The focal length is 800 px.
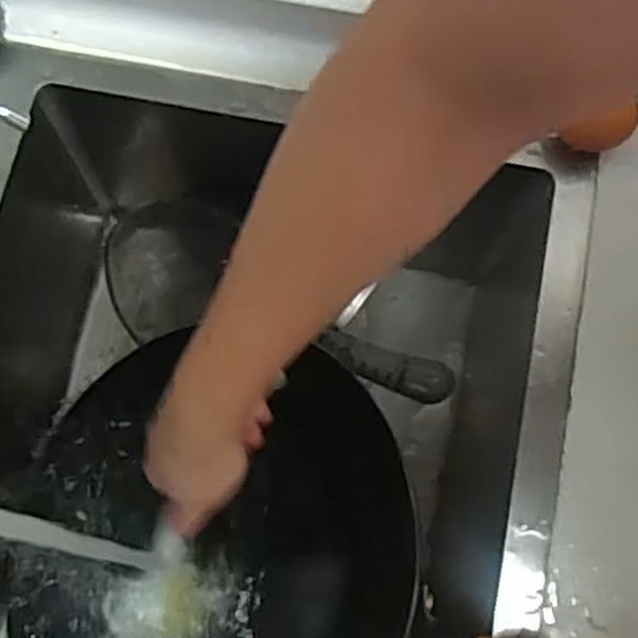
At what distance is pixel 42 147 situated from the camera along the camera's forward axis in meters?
0.641

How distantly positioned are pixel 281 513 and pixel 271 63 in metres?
0.386

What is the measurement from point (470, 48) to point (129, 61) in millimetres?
332

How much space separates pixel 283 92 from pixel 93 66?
0.129 m

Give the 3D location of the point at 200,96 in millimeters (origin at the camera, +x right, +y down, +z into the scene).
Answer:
(-80, -148, 538)

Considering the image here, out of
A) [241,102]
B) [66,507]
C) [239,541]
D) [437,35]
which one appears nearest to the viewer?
[437,35]

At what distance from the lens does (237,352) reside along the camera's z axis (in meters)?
0.387

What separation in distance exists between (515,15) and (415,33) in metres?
0.033

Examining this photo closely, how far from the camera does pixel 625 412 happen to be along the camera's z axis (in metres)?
0.480

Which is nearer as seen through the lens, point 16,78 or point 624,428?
point 624,428

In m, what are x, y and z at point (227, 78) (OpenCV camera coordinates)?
(-0.062, -0.160, 0.539)

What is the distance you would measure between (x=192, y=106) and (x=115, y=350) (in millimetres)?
240

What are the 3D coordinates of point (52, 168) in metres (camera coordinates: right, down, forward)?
(-0.223, -0.125, 0.665)

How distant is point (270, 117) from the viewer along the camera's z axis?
532 millimetres

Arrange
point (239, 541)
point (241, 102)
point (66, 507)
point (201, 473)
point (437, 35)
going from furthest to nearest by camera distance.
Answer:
point (239, 541), point (66, 507), point (241, 102), point (201, 473), point (437, 35)

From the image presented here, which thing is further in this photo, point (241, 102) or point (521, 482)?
point (241, 102)

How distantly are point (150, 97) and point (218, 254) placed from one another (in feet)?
0.655

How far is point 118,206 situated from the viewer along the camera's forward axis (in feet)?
2.316

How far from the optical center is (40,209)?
71.9 centimetres

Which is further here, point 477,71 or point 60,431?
point 60,431

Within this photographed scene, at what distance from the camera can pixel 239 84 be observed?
0.541m

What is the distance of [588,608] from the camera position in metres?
0.445

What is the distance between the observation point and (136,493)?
0.632 m
